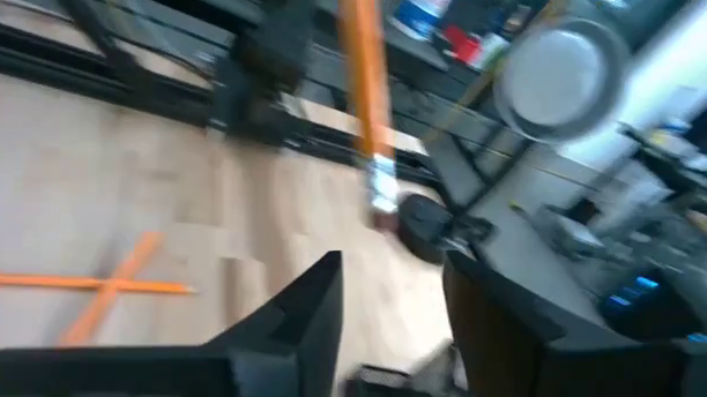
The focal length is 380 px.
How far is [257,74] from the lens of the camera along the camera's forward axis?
50.3 centimetres

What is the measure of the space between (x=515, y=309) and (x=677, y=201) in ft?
11.329

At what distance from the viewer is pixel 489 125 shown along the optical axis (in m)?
3.987

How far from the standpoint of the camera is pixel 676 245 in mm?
2546

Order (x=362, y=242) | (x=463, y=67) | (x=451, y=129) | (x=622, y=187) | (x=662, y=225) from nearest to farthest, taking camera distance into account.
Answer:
(x=362, y=242) → (x=463, y=67) → (x=662, y=225) → (x=622, y=187) → (x=451, y=129)

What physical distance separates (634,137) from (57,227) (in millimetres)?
3479

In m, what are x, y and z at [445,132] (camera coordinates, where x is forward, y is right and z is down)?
(3.658, 0.905, -0.653)

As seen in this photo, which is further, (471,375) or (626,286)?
(626,286)

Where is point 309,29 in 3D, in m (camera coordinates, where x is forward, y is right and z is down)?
(0.469, -0.055, -0.212)

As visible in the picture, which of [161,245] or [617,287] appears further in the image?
[617,287]

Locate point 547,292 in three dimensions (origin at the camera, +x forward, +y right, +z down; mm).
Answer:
(2389, 1261, 614)

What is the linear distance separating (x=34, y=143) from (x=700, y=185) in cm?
340.7

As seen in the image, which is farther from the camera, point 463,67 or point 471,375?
point 463,67

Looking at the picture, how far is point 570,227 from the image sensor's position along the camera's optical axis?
2.977 metres

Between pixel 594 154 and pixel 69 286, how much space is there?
15.051 ft

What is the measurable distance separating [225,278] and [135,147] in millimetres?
195

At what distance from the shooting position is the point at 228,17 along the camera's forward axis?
0.722m

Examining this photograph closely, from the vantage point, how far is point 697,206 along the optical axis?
2.504 meters

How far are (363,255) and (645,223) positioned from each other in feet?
10.563

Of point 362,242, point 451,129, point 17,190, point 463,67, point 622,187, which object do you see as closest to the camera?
point 17,190

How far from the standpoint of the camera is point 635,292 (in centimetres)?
237.9

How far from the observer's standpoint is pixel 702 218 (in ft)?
7.979

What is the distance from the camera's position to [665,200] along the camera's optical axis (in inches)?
106.11
